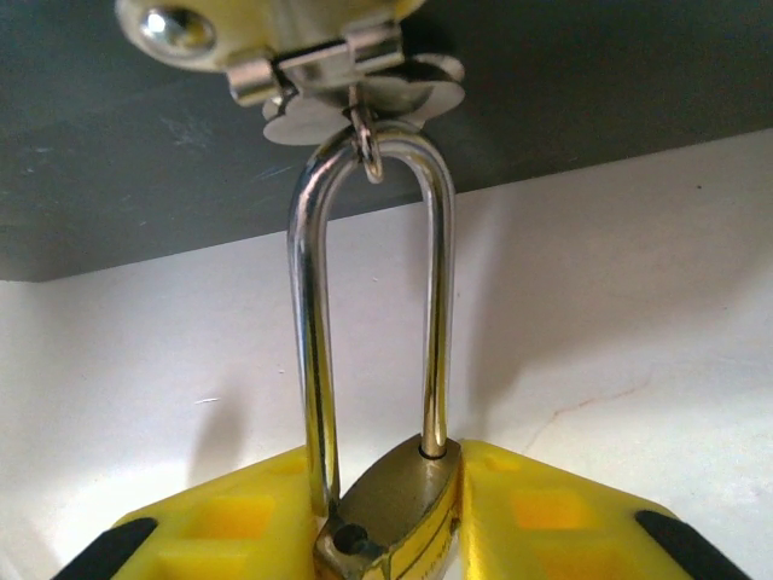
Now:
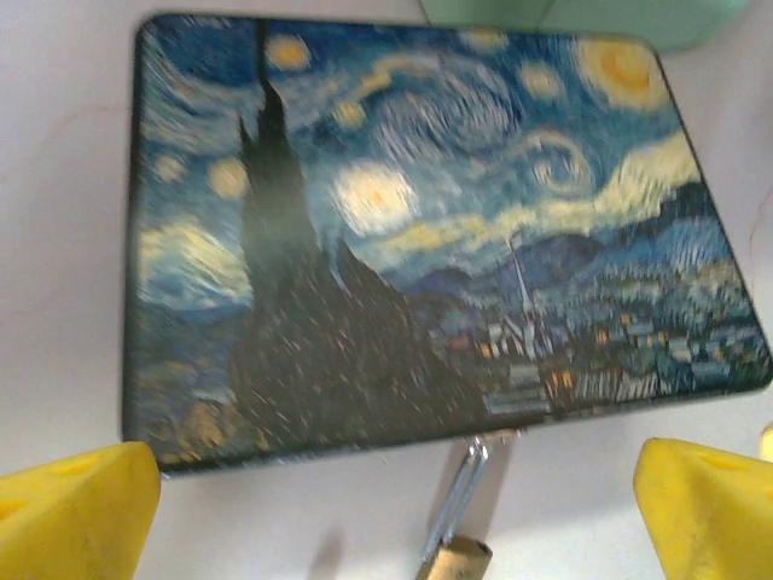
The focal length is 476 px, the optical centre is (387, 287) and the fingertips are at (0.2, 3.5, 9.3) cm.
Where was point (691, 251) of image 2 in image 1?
out of view
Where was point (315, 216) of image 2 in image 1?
out of view
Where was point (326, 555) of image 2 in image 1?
[218, 434]
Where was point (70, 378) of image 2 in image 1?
out of view
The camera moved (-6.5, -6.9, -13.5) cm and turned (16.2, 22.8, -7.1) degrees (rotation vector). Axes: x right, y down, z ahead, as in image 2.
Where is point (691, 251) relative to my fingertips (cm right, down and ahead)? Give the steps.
Match in image 1: out of view, so can't triangulate
Estimated depth ≈ 20.6 cm
Right of the camera ≈ 13.3 cm
Down from the camera ≈ -1.5 cm
From the fingertips = (right, down, depth) - fingertips = (13.3, -1.5, 20.6) - (0.2, 3.5, 9.3) = (13.1, -5.0, 11.3) cm
Between the fingers? no
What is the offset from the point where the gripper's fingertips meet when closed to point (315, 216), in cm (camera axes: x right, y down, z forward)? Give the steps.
Match in image 1: out of view, so can't triangulate
Estimated depth ≈ 17.6 cm
Right of the camera = (x - centre x) × depth / focal length = (315 - 387) × 17.6 / 476 = -2.7 cm
Down from the camera = (y - centre y) × depth / focal length = (216 - 287) × 17.6 / 476 = -2.6 cm
From the fingertips = (right, down, depth) - fingertips = (-2.7, -2.6, 17.6) - (0.2, 3.5, 9.3) = (-2.9, -6.1, 8.3) cm
Between the fingers? no
